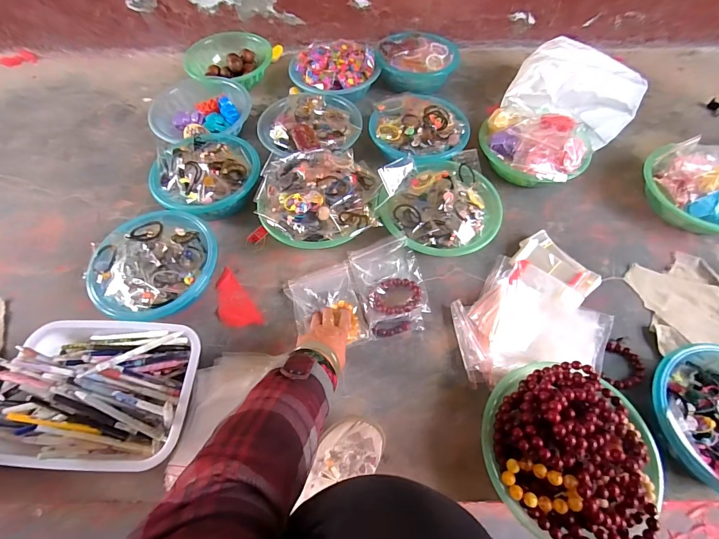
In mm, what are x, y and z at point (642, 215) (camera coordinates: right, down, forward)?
(641, -123, 820)

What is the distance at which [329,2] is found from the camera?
1.02 m

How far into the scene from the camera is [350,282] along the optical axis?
2.300ft

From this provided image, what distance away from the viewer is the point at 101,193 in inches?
33.17

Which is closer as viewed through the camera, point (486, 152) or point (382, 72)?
point (486, 152)

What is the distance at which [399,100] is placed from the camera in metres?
0.85

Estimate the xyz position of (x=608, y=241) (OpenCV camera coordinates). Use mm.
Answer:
(539, -60, 781)

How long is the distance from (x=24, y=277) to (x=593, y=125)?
4.335 ft

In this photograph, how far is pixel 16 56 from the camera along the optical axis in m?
1.13

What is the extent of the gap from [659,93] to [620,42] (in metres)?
0.23

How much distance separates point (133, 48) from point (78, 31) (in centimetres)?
14.8

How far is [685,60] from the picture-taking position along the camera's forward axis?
1.13 metres

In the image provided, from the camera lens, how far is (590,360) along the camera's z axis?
1.981 feet

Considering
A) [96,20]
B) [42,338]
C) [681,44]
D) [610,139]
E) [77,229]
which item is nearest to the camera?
[42,338]

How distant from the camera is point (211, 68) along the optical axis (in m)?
1.03

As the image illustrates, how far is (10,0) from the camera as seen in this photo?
3.346 feet

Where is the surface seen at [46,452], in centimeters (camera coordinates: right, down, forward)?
(-42.4, 24.8, 49.0)

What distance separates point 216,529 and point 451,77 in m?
1.20

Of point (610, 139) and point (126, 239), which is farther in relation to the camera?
point (610, 139)

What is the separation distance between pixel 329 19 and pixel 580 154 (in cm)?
79.9

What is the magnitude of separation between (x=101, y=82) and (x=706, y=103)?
5.608ft

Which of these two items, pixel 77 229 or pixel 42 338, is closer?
pixel 42 338

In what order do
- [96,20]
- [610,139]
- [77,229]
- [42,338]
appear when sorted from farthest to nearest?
1. [96,20]
2. [610,139]
3. [77,229]
4. [42,338]
